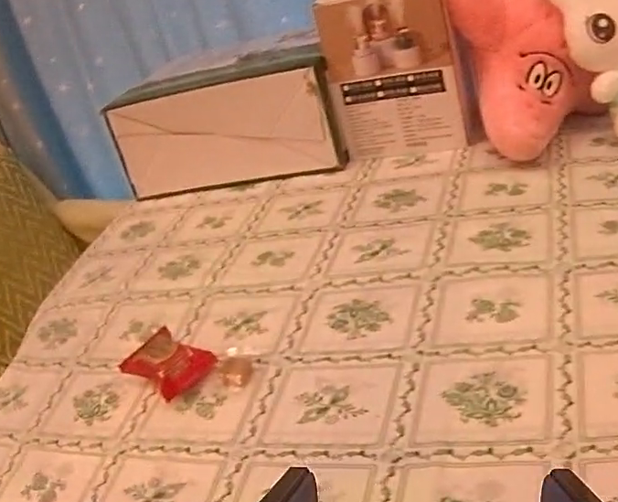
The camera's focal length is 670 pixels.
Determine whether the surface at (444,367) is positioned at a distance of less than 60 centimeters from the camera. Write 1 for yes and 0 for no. 1
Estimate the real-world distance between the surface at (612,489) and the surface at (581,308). Roughly 15.6 centimeters in a straight line.
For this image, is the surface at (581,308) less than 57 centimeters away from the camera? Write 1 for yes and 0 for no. 1
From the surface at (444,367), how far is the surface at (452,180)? ~26.1 centimeters
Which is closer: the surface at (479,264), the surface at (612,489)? The surface at (612,489) is in front.
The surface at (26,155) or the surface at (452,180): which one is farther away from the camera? That would be the surface at (26,155).
